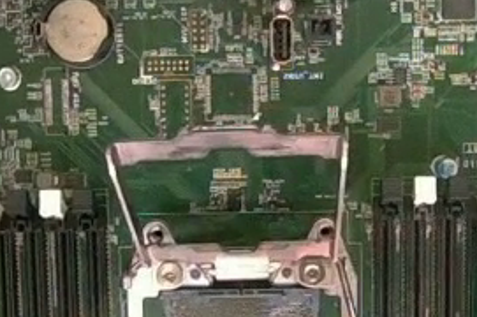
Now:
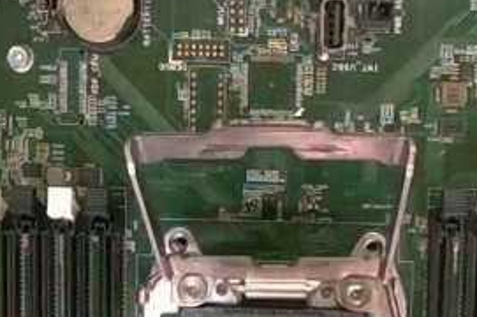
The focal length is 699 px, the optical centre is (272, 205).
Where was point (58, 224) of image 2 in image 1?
[49, 222]
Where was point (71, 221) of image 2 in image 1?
[60, 219]
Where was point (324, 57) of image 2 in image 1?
[276, 68]
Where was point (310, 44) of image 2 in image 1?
[263, 57]
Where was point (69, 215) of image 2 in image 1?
[59, 214]
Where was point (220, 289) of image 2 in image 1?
[194, 274]
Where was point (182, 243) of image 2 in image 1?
[158, 235]
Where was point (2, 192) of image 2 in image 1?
out of view
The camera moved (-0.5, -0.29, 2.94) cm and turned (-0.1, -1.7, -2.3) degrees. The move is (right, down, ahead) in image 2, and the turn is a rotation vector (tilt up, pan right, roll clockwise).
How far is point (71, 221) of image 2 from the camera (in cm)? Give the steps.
In image 1: (60, 219)
Lens distortion: small
With the camera's turn undone = (60, 219) rotated by (0.1, 1.7, 2.3) degrees = (82, 210)
Disparity in x = 82 - 71 = 11 px
Pixels from centre = 82 - 272 = -190 px
Depth = (focal length * move right - pixels from centre * move ahead) / disparity = (699 * (-0.5) - (-190) * 2.94) / 11 = (-349.5 - (-558.6)) / 11 = 209.1 / 11 = 19.0 cm
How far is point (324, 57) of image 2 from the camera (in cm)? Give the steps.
In image 1: (276, 68)
Lens distortion: small
With the camera's turn undone = (276, 68) rotated by (0.1, 1.7, 2.3) degrees = (302, 67)
Disparity in x = 302 - 324 = -22 px
Pixels from centre = 302 - 272 = 30 px
Depth = (focal length * move right - pixels from centre * move ahead) / disparity = (699 * (-0.5) - 30 * 2.94) / (-22) = (-349.5 - 88.2) / (-22) = -437.7 / (-22) = 19.9 cm
